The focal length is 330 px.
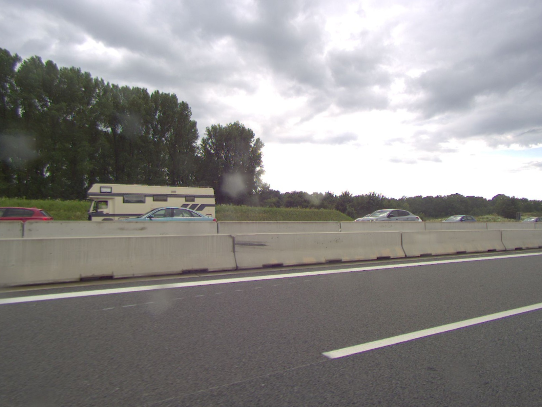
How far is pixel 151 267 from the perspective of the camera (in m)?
7.07

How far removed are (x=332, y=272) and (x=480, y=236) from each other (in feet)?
28.8

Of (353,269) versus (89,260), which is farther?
(353,269)

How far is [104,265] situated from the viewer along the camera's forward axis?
669cm

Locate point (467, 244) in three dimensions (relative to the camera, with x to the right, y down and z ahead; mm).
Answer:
(7536, 1485, 12905)

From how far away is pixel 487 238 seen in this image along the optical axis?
539 inches

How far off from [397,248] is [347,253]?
88.8 inches

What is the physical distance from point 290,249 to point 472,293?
14.0 ft

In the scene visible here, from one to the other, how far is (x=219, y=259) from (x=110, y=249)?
2.37 metres

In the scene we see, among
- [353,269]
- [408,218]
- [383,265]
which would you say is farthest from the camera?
[408,218]

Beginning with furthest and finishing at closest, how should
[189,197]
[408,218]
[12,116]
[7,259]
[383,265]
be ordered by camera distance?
[12,116], [189,197], [408,218], [383,265], [7,259]

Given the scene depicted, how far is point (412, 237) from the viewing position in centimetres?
1147

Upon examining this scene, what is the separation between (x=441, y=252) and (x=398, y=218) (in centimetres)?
583

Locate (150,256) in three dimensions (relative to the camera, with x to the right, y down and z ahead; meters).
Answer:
(-2.61, 1.11, 7.17)

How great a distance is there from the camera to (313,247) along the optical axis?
9.37 metres

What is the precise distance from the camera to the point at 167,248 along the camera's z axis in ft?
24.1

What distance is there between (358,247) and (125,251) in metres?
6.59

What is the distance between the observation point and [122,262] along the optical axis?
22.5 ft

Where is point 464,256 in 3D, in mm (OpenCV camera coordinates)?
(6244, 1645, 10875)

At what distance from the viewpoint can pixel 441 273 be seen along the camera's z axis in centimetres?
790

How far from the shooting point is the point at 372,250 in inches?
407

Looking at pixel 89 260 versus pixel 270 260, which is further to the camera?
pixel 270 260

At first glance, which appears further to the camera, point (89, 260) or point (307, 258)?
point (307, 258)
